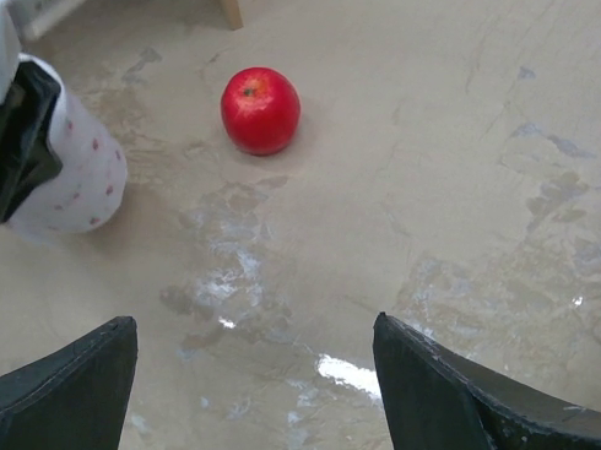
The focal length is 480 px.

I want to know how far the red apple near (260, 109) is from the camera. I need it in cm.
About 43.8 cm

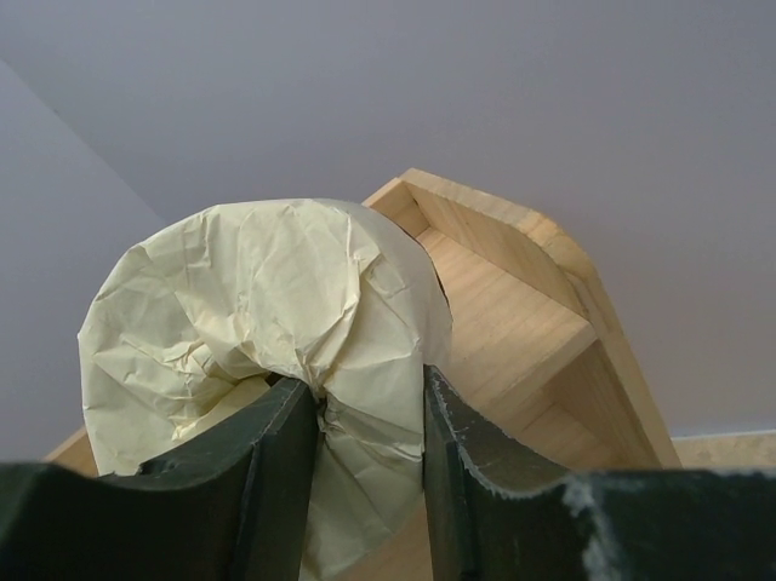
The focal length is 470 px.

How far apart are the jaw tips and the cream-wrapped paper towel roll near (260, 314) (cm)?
About 4.2 cm

